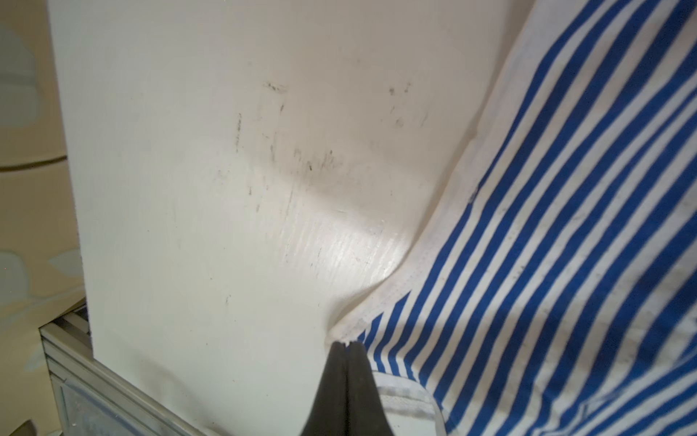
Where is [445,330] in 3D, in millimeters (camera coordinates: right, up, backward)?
(55, -59, -137)

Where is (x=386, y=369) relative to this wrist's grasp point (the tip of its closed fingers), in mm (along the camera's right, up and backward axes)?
(26, -41, -63)

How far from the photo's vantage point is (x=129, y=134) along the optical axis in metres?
0.168

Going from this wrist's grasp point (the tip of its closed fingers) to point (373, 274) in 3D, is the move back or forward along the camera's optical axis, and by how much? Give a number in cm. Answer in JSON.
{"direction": "forward", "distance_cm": 5.1}

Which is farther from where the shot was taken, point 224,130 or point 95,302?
point 95,302

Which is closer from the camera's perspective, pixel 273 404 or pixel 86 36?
pixel 86 36

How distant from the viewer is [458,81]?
10.5cm

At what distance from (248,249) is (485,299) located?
14.7 centimetres

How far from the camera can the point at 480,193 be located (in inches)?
4.53

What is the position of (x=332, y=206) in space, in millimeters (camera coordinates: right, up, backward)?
(-9, 6, -140)

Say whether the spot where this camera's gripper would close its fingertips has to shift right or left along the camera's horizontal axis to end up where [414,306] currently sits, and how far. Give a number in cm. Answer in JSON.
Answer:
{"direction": "right", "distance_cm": 3.9}

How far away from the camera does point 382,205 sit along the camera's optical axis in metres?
0.131

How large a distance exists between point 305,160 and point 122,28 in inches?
5.41

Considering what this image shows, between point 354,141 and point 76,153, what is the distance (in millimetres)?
222

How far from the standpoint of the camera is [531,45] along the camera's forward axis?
0.095 meters

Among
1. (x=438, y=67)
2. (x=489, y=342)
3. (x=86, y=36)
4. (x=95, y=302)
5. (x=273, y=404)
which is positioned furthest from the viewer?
(x=95, y=302)

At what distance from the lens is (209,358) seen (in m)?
0.212

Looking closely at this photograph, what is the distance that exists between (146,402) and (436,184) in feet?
1.187

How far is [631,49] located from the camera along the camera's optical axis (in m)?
0.087

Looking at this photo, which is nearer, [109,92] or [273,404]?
[109,92]

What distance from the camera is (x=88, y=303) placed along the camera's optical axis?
0.803 ft

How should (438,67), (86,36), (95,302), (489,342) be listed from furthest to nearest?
(95,302), (86,36), (489,342), (438,67)

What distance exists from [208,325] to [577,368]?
0.786ft

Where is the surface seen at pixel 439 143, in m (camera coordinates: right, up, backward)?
(0.043, 0.033, -0.115)

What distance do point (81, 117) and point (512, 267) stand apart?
29.3 centimetres

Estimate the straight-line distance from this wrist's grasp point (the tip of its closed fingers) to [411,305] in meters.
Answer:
0.061

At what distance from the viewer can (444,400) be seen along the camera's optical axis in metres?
0.136
